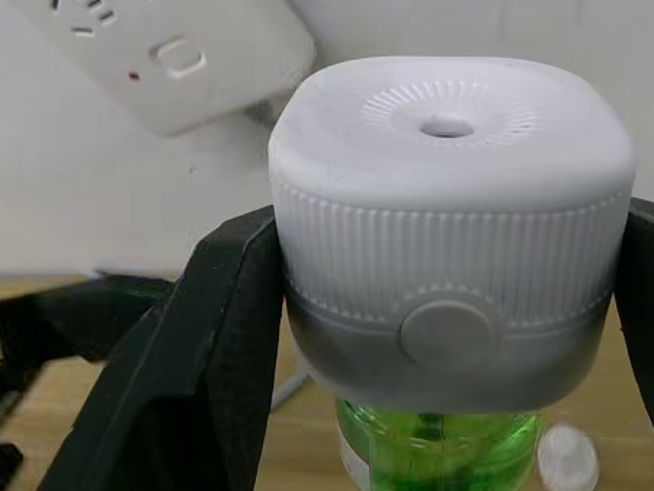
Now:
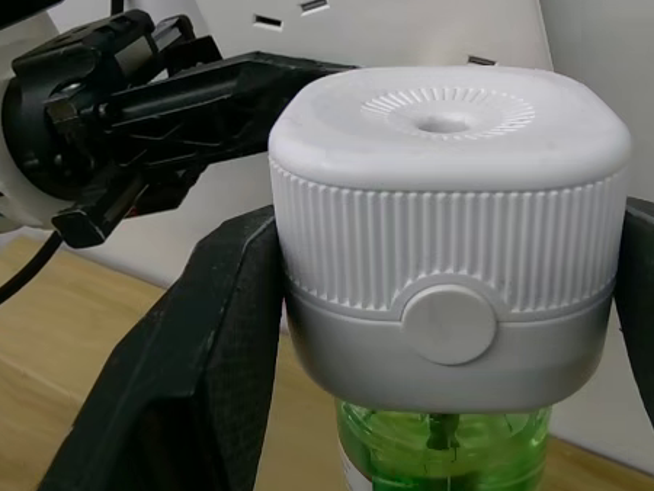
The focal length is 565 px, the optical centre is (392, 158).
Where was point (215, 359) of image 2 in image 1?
on the gripper
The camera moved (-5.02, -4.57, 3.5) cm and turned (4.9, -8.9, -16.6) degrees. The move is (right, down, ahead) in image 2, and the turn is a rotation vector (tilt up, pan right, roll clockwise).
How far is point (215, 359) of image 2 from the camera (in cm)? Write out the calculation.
Match in image 1: it moves with the camera, so can't triangulate
Depth by eye: about 6.3 cm
